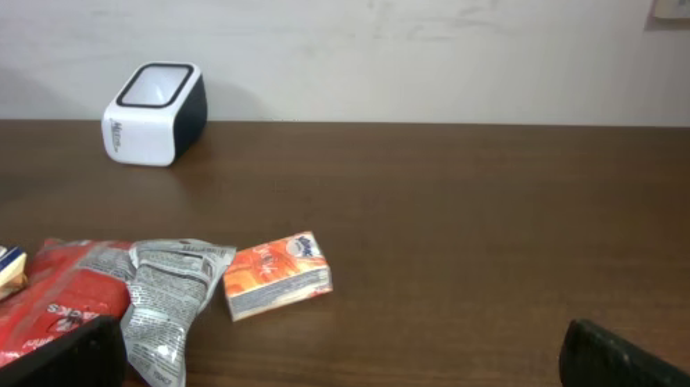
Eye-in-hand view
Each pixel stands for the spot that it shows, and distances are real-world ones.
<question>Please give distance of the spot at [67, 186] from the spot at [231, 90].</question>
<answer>23.5 cm.</answer>
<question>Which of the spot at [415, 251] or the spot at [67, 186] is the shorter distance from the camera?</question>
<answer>The spot at [415, 251].</answer>
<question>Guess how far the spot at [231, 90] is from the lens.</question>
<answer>61.0 cm.</answer>
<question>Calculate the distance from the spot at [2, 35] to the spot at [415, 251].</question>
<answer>61.7 cm.</answer>
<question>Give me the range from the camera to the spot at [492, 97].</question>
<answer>59.3 cm.</answer>
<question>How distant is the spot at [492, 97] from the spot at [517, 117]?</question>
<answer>4.6 cm.</answer>
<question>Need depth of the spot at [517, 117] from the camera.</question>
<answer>60.6 cm.</answer>
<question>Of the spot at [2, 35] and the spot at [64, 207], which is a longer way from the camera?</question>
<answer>The spot at [2, 35].</answer>
